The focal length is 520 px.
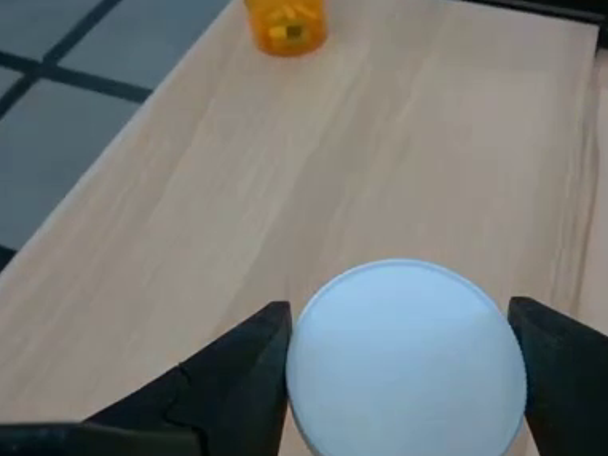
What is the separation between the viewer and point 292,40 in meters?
0.256

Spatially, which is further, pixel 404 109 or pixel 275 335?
pixel 404 109

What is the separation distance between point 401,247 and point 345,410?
0.109 m

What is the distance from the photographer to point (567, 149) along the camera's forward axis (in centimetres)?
21.1

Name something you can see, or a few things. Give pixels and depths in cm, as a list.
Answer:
- white cap (404, 372): 9.2 cm

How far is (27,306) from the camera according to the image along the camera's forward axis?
19.3cm

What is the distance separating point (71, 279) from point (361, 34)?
18.1 cm

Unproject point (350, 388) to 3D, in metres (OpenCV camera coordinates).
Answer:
(0.008, 0.028, 0.091)

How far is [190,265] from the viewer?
0.645 feet

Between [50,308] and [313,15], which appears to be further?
[313,15]

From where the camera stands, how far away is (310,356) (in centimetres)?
9.5

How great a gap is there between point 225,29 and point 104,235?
13.5 cm

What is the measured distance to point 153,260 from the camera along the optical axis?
0.655 feet

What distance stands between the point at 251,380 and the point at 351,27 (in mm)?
235

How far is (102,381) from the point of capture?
0.174 m

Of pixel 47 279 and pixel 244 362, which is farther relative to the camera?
pixel 47 279

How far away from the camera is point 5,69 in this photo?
1907 mm

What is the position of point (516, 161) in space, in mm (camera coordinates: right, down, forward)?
(89, -28, 210)
